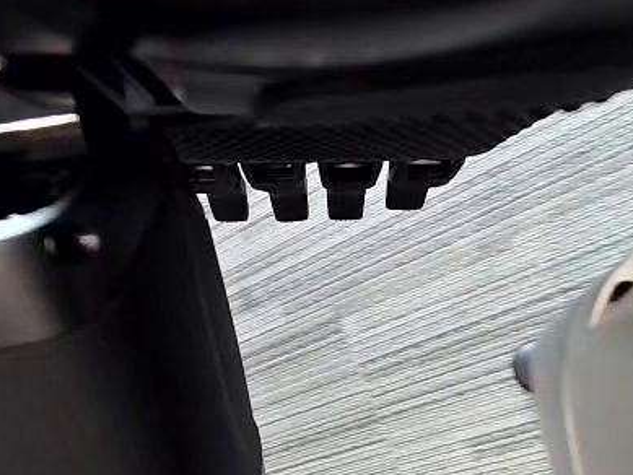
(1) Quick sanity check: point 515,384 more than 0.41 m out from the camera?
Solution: Yes
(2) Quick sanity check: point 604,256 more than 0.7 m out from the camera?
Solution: No
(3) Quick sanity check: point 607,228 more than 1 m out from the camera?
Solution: No
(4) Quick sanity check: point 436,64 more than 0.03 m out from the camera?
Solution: Yes
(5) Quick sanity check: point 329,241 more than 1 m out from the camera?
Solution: No
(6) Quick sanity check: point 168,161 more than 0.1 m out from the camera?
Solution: No
